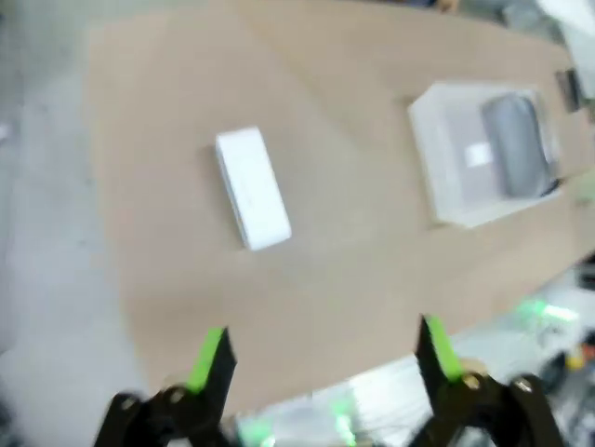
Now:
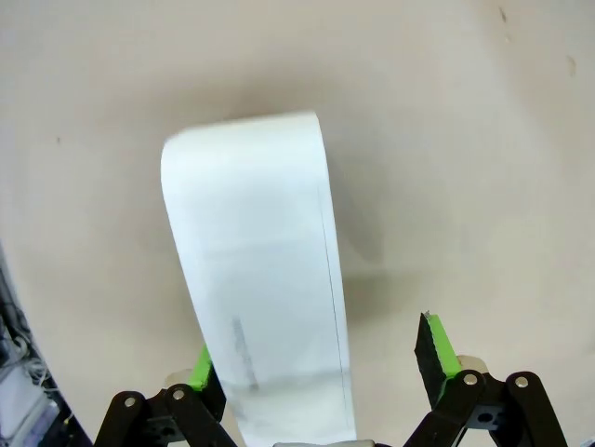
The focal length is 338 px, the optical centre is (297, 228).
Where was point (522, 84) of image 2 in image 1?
[328, 112]
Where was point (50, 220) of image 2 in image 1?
[136, 194]
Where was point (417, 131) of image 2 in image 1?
[288, 139]
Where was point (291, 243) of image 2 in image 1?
[253, 157]
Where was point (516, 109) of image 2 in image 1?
[327, 123]
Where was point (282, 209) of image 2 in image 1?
[249, 149]
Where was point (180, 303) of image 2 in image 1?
[204, 222]
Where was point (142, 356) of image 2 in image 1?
[184, 260]
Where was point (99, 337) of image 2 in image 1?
[158, 255]
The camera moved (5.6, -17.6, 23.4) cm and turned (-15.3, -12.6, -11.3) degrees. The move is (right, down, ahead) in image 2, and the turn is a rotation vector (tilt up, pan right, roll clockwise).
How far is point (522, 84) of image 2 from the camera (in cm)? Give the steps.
Same point in image 1: (328, 112)
Lens distortion: too large to triangulate
Estimated depth: about 14.6 cm
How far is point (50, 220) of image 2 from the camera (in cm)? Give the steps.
Same point in image 1: (136, 194)
Lens distortion: too large to triangulate
Estimated depth: about 16.7 cm
